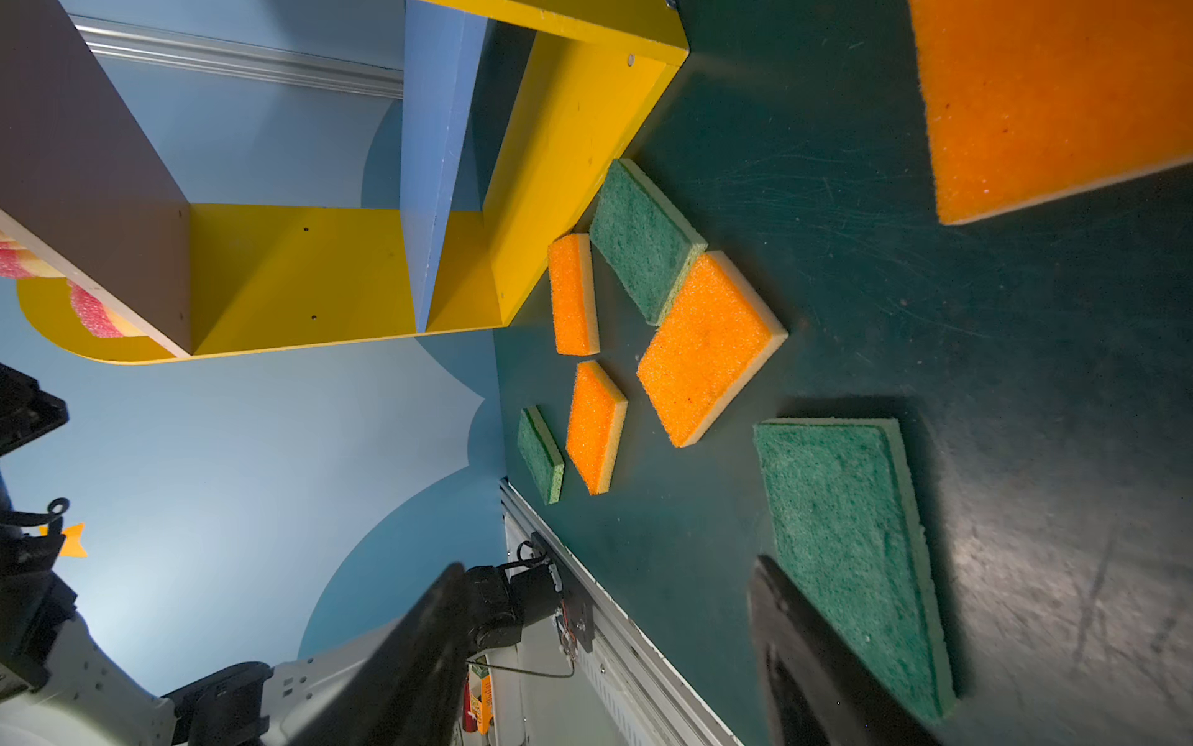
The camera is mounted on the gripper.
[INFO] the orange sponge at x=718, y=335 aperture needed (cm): 6.9
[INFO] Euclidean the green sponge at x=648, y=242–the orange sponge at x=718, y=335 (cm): 9.2
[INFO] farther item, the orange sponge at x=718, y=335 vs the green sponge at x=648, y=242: green sponge
